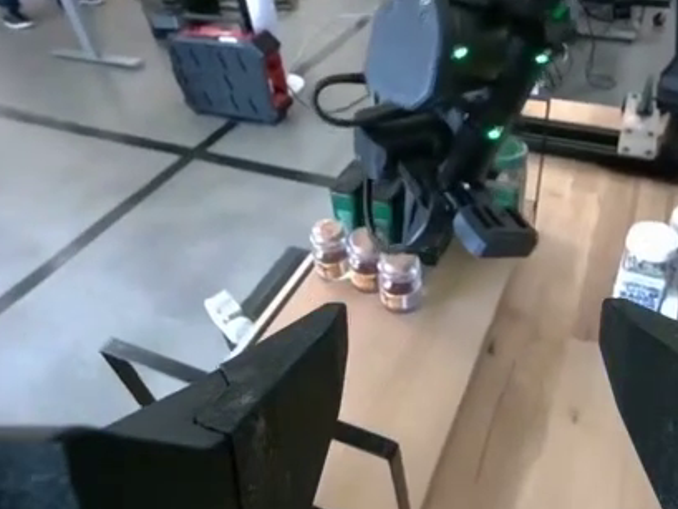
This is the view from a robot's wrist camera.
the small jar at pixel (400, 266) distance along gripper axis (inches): 14.4
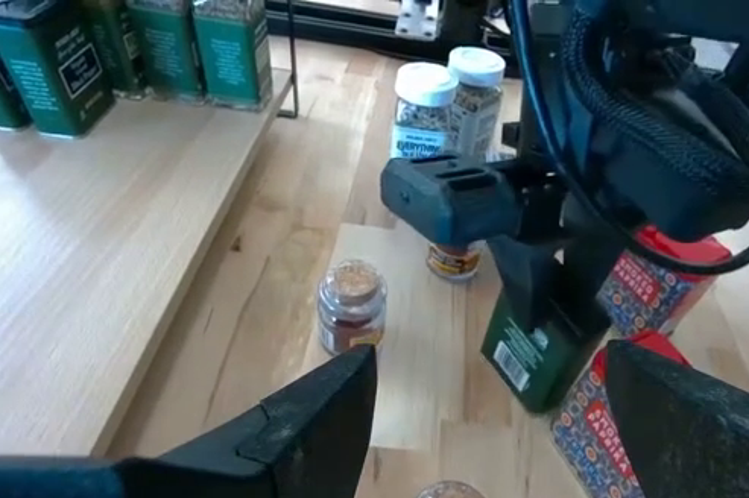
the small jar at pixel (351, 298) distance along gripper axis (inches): 6.2
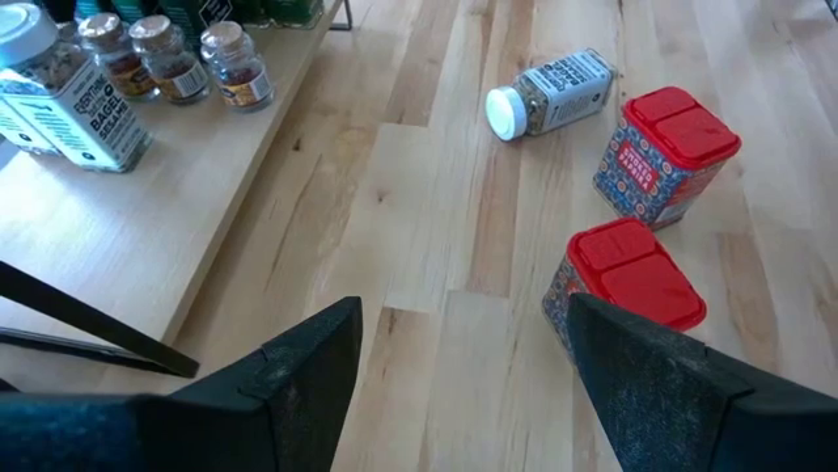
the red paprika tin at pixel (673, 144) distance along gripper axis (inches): 6.8
